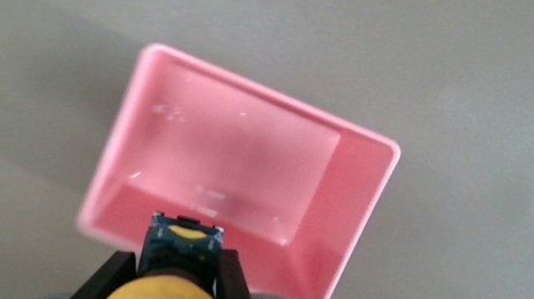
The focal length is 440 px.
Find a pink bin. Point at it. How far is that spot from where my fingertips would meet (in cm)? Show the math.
Where the fingertips would meet: pixel (176, 276), depth ≈ 16.4 cm
Pink bin: pixel (208, 145), depth ≈ 30.0 cm
Ahead = object depth - fingertip depth = 30.0 - 16.4 = 13.6 cm
Right of the fingertips ≈ 1.3 cm
Down from the fingertips ≈ -4.0 cm
Total distance = √(ahead² + right² + down²) = √(13.6² + 1.3² + (-4.0)²) = 14.2 cm
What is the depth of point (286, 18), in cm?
28.9
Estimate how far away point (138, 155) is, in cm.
30.1
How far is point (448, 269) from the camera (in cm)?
31.8
